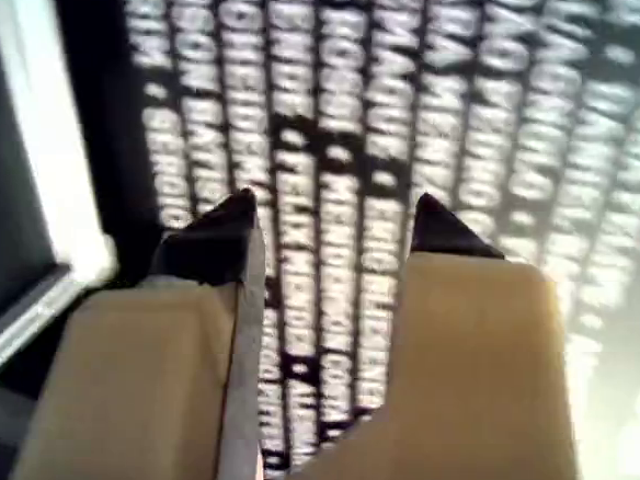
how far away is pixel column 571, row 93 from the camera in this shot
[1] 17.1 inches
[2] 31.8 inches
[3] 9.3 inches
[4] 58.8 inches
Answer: [1] 17.1 inches
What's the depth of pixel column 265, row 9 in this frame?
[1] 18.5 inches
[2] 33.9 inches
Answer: [1] 18.5 inches
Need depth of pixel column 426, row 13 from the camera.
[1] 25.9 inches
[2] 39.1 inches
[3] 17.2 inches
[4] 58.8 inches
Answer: [3] 17.2 inches
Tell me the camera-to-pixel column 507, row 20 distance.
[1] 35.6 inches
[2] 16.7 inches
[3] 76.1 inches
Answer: [2] 16.7 inches
